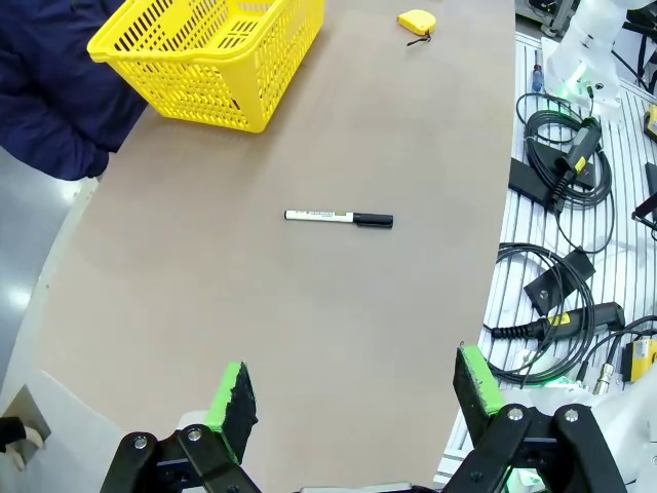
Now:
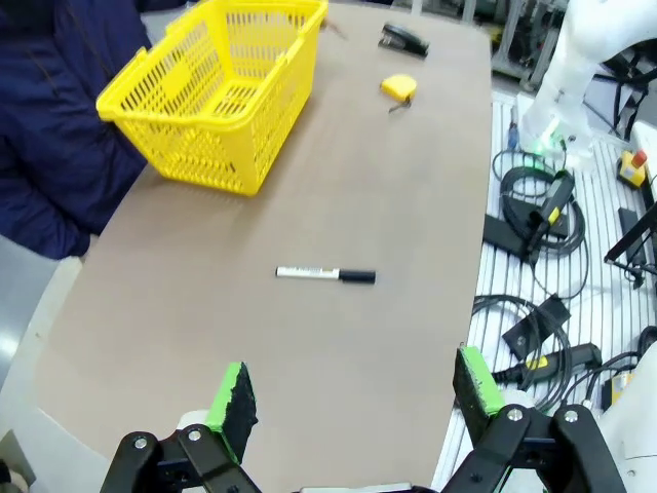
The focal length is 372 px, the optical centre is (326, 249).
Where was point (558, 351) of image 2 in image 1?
[581, 309]
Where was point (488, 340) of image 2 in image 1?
[509, 291]
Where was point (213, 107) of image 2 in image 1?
[217, 43]
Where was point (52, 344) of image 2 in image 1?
[53, 301]
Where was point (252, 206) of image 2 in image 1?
[259, 144]
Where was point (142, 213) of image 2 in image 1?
[142, 157]
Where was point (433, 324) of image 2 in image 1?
[454, 274]
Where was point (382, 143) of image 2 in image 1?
[400, 78]
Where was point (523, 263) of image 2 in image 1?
[547, 212]
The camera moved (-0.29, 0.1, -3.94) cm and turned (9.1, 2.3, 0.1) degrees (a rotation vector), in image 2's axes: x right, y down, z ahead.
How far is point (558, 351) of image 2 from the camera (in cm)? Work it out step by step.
Same point in image 1: (581, 309)
Lens distortion: too large to triangulate
Depth ≈ 55.3 cm
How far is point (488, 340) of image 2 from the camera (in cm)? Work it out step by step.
Same point in image 1: (509, 291)
Lens distortion: too large to triangulate
Depth ≈ 59.8 cm
